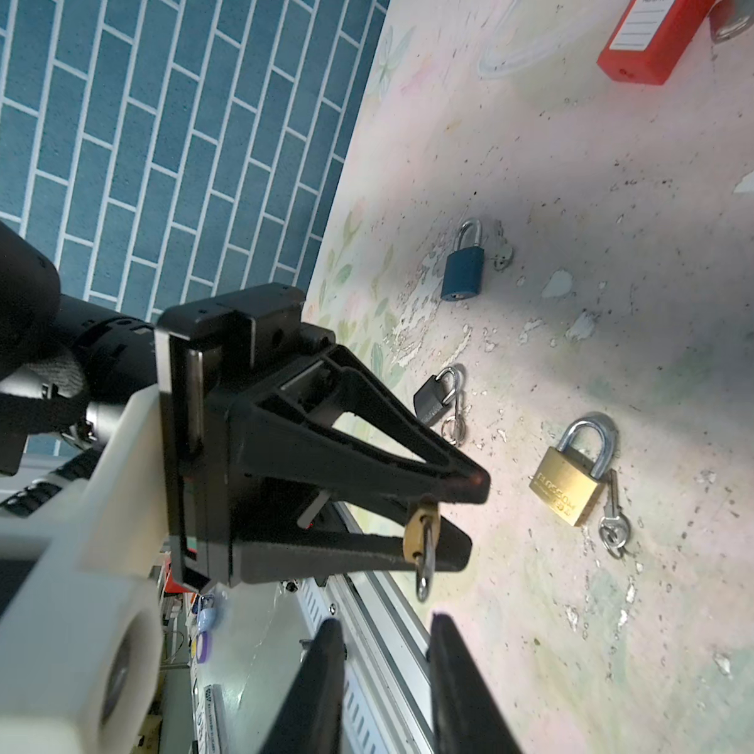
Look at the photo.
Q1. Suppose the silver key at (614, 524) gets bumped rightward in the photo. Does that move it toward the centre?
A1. No

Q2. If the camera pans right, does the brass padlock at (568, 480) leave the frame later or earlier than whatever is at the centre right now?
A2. Later

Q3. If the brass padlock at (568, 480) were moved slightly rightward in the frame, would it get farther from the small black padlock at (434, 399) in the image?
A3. Yes

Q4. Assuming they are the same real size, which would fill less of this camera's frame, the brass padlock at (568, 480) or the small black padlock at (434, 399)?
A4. The small black padlock

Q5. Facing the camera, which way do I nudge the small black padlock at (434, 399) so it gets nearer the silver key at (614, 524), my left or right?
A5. Left

